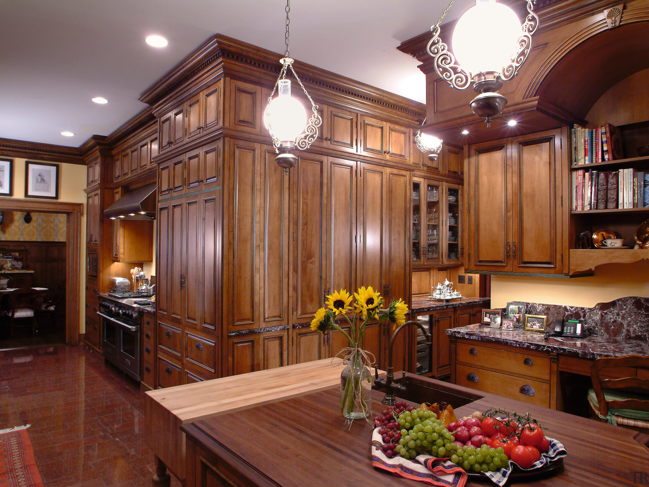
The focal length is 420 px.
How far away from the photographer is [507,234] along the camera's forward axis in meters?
3.47

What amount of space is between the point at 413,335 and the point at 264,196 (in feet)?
7.68

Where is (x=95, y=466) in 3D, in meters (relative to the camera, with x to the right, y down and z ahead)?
(-1.65, 1.60, 3.06)

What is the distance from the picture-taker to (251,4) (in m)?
2.80

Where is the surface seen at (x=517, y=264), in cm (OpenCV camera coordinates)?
(154, 17, 340)

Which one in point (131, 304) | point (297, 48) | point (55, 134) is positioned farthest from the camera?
point (55, 134)

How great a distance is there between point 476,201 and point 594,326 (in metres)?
1.31

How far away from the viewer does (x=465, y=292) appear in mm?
6015

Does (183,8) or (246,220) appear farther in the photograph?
(246,220)

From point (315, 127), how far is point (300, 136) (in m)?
0.43

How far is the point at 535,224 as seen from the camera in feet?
10.8

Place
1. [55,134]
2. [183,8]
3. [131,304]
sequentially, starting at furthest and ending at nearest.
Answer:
[55,134] → [131,304] → [183,8]

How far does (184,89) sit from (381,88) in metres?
1.88

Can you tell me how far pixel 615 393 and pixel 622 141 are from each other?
1.78m

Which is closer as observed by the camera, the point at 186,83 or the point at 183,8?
the point at 183,8

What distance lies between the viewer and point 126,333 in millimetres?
4994

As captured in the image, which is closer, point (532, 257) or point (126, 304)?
point (532, 257)

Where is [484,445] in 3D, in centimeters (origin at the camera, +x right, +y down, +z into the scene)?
(45, 57, 119)

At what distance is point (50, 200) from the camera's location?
674cm

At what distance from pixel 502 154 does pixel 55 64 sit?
13.0 ft

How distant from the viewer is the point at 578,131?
3078 mm

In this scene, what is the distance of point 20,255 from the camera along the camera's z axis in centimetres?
898

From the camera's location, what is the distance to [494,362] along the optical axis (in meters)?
3.17
